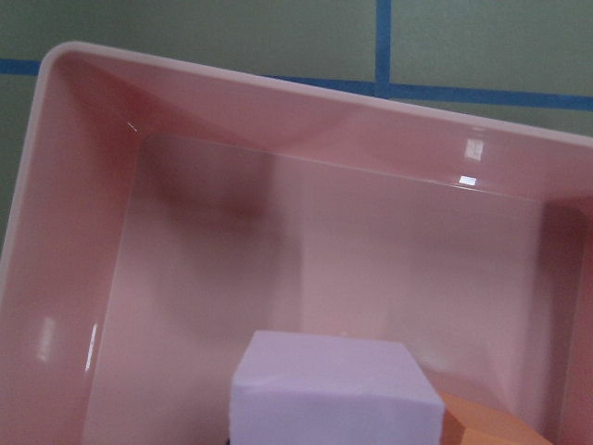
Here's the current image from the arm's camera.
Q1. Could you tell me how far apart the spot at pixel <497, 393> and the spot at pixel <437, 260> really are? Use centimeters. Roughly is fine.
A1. 9 centimeters

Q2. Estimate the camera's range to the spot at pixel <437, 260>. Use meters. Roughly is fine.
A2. 0.28 meters

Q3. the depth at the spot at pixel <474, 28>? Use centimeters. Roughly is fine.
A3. 29 centimeters

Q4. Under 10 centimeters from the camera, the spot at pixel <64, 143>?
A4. no

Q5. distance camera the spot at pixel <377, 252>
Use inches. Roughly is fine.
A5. 11 inches

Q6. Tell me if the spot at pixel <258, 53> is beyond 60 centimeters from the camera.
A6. no

